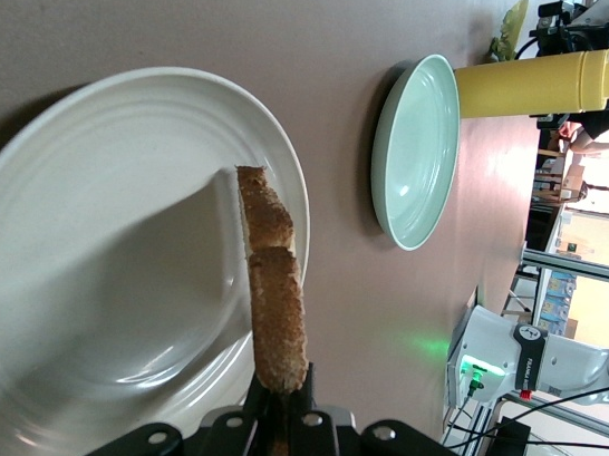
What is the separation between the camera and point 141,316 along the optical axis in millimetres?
210

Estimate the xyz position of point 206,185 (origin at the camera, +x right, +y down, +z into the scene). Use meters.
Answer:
(-0.053, -0.023, 0.236)

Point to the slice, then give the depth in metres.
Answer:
(272, 298), 0.141 metres

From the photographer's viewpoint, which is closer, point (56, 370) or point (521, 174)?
point (56, 370)

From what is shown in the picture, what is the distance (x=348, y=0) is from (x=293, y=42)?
79 millimetres

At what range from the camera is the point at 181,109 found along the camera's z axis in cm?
21.2

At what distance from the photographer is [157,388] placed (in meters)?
0.231

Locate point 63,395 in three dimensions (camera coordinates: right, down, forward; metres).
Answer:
(-0.104, 0.072, 0.187)

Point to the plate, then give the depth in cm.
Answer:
[75,287], 17.9 cm

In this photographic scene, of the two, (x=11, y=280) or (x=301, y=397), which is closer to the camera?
(x=301, y=397)

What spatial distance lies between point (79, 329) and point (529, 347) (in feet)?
2.672

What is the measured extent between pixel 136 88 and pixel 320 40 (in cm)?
16.3

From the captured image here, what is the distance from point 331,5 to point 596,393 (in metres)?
0.799

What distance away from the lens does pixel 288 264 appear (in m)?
0.149

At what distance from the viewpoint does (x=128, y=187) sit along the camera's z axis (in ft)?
0.650

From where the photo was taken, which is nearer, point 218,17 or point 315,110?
point 218,17

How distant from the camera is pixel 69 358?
0.184m

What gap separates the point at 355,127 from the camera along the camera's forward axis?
371 millimetres

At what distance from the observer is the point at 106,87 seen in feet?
0.572
